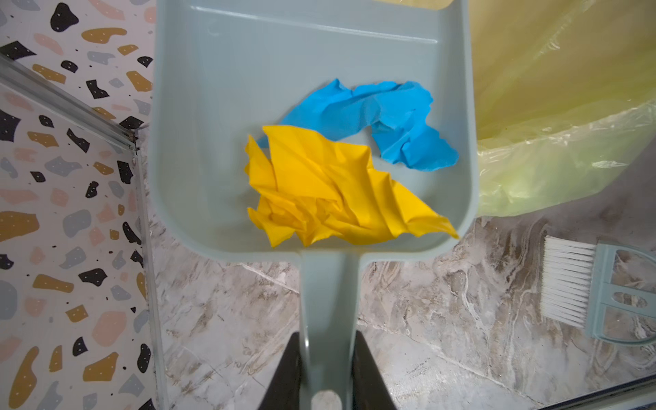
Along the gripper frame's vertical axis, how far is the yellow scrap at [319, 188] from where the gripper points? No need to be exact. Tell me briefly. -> You'd move 2 inches up.
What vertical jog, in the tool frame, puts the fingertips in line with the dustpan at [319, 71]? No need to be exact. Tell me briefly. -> Go 4 inches up.
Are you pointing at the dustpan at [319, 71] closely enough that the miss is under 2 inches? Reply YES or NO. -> NO.
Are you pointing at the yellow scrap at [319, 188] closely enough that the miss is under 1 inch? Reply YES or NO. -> NO.
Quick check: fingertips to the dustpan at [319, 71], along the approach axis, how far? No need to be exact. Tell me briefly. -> The dustpan at [319, 71] is 3 inches ahead.
